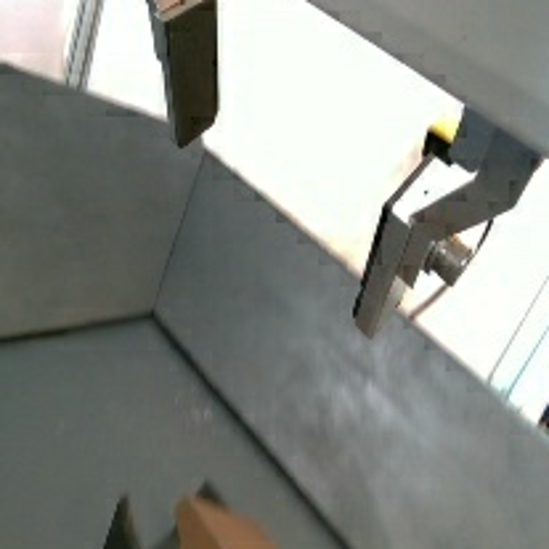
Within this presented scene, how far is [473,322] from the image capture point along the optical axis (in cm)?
55.9

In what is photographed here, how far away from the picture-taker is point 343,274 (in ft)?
1.761

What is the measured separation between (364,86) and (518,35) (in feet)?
1.951

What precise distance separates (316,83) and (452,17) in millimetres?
622

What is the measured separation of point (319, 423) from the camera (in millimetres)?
453

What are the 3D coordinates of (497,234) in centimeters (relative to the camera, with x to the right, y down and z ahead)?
(28.3, -3.8, 54.7)

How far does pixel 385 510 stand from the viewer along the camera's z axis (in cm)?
41.3

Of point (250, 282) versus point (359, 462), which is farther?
point (250, 282)

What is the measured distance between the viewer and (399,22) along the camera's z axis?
0.229ft

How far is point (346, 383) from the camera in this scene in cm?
47.3

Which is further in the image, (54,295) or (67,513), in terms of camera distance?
(54,295)

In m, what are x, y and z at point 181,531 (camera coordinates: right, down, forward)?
(-0.039, 0.082, 0.171)

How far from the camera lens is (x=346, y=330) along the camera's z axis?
0.502 meters

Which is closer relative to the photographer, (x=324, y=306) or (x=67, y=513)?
(x=67, y=513)

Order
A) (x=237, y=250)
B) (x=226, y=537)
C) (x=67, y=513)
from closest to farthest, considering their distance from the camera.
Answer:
1. (x=226, y=537)
2. (x=67, y=513)
3. (x=237, y=250)

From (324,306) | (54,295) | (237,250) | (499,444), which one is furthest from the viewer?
(237,250)

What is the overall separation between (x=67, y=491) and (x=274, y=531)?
0.183 meters

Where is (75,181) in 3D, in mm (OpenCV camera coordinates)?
(-220, -77, 447)

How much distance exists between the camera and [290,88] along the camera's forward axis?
674mm

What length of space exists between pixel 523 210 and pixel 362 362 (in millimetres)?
253

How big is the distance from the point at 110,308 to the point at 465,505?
0.406 m

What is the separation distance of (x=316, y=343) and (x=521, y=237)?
27.7 centimetres

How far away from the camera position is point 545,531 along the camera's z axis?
403 mm
